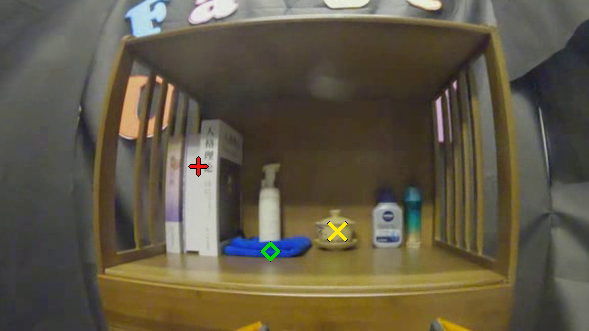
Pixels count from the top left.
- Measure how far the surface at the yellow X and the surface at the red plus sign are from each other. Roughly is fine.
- 292 millimeters
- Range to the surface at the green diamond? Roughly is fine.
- 549 millimeters
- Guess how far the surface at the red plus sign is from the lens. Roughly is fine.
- 574 millimeters
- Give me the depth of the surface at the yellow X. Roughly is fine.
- 613 millimeters
